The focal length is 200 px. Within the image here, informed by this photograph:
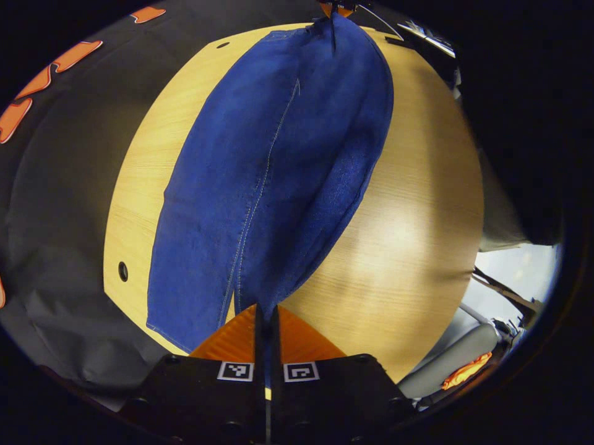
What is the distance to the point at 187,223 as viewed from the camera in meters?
0.30

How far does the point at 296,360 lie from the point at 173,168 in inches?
16.22

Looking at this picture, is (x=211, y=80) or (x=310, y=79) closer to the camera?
(x=310, y=79)

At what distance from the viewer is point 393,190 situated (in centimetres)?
23.1

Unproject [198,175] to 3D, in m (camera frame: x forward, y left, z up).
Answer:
(0.299, 0.165, 0.093)

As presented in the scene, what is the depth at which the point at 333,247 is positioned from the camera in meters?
0.24

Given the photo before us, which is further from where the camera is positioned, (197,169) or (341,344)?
(197,169)

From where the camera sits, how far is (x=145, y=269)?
325 millimetres

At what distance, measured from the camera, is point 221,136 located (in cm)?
29.6

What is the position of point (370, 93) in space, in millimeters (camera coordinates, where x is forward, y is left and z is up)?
(228, -125, 222)

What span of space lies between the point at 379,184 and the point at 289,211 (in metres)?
0.12

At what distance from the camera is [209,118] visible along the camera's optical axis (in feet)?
1.01

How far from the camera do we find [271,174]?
26.2 centimetres

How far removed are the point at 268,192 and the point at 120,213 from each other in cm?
45.0

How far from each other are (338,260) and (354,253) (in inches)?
0.90

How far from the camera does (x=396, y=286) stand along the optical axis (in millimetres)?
216

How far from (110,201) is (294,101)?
1.991 ft

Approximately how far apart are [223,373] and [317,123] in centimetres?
30.5

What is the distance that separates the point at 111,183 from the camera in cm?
39.7

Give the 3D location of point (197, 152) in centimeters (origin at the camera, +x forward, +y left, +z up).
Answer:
(30.6, 17.5, 14.7)

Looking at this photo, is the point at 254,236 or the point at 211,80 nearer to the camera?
the point at 254,236
